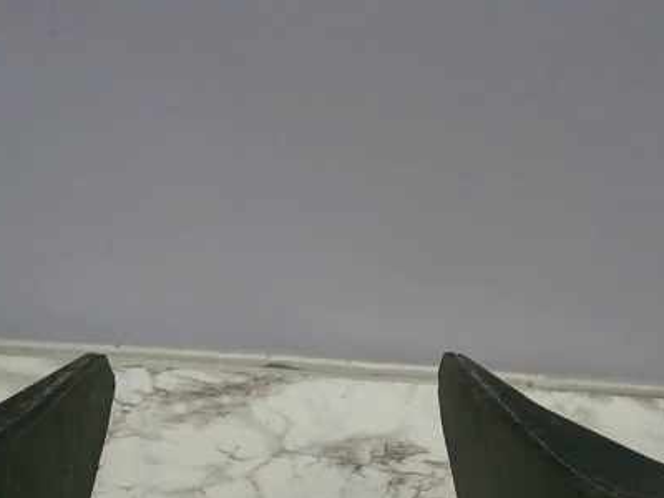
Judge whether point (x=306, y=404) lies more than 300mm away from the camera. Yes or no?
Yes

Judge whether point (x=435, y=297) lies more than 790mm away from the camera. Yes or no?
No

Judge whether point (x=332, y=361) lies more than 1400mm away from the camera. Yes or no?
No

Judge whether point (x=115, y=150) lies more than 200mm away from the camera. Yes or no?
Yes

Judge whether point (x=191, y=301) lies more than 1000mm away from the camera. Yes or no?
No

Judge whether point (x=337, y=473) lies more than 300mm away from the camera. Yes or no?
Yes

